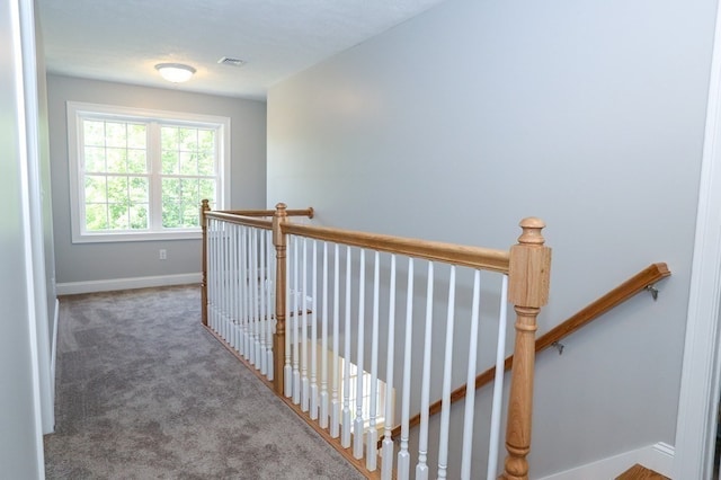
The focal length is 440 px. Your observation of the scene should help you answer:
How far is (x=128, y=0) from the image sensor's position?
2.88m

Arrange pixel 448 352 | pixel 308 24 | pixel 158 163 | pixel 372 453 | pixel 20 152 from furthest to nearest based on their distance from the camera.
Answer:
pixel 158 163, pixel 308 24, pixel 372 453, pixel 448 352, pixel 20 152

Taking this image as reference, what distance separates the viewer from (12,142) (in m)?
1.05

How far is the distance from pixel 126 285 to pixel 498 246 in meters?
4.55

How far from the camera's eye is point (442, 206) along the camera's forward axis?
9.39 feet

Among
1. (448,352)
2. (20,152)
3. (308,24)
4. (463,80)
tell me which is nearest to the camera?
(20,152)

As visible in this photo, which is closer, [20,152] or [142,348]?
[20,152]

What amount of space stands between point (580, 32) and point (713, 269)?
3.98ft

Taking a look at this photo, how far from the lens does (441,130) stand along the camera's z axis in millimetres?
2865

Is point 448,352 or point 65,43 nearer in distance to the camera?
point 448,352

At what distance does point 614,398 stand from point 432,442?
1594 mm

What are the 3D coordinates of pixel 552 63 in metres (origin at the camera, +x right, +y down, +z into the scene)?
(0.96, -0.88, 2.21)

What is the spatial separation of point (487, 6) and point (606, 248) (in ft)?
5.06

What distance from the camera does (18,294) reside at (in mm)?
1051

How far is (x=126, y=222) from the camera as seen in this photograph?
530cm

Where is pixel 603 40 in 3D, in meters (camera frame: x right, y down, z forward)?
(1.10, -0.91, 2.00)

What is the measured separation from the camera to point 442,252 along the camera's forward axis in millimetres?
1454

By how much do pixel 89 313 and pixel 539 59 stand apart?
427 cm

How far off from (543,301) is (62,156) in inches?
209

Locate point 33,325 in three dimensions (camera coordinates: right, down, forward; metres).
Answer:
(-0.96, 0.25, 1.29)

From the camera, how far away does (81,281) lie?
5.02 meters

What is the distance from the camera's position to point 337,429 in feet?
6.79

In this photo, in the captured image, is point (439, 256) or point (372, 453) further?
point (372, 453)
